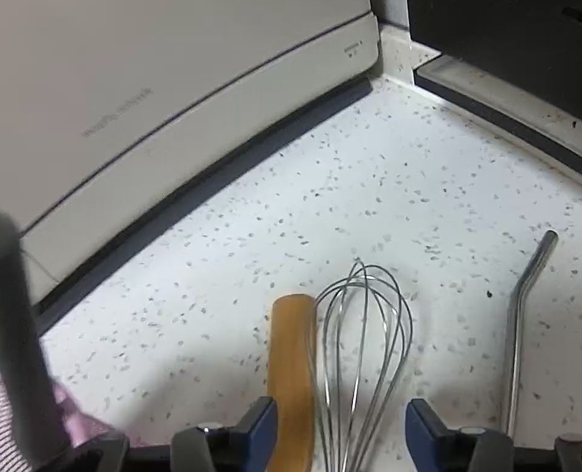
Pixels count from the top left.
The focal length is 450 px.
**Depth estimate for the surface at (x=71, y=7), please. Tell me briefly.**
About 18 cm.

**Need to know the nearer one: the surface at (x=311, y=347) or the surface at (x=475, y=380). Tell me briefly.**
Looks like the surface at (x=475, y=380).

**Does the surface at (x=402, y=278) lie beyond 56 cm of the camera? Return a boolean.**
false

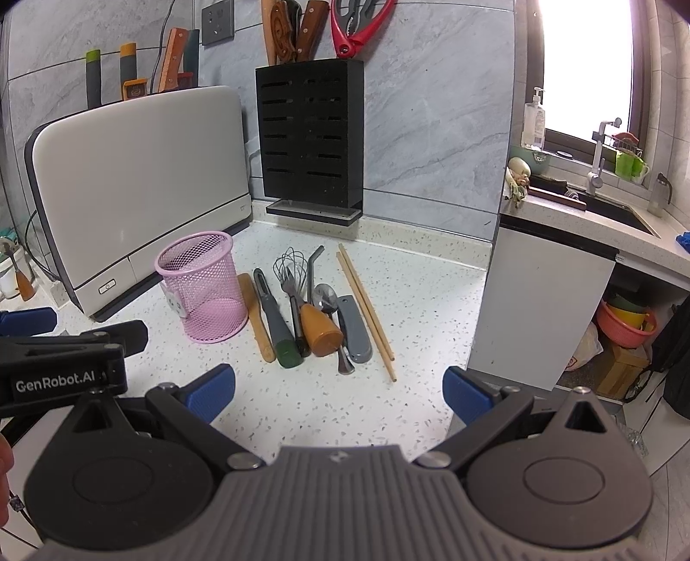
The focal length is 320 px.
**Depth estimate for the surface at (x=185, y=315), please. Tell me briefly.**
About 31 cm.

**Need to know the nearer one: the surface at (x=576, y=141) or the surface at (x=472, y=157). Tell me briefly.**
Looks like the surface at (x=472, y=157).

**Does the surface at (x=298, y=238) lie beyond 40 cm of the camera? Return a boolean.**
true

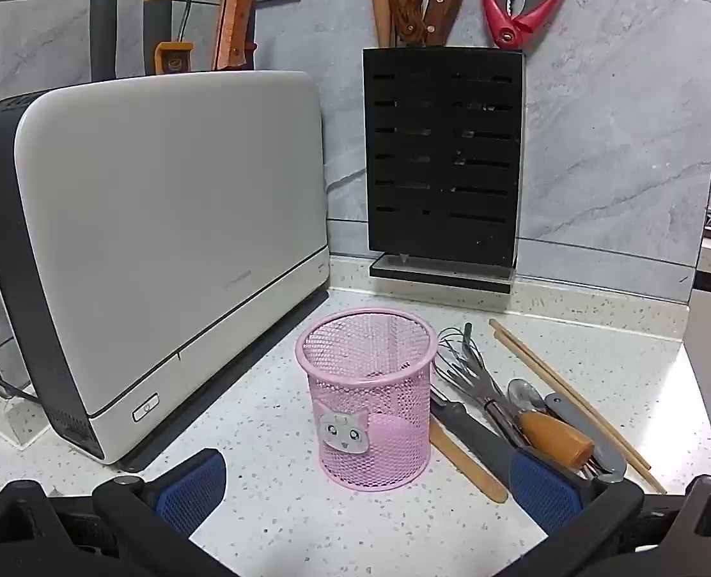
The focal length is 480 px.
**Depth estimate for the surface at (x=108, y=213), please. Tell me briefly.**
About 28 cm.

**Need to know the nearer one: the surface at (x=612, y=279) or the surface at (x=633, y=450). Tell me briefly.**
Looks like the surface at (x=633, y=450).

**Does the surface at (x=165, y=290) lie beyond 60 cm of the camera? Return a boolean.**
false

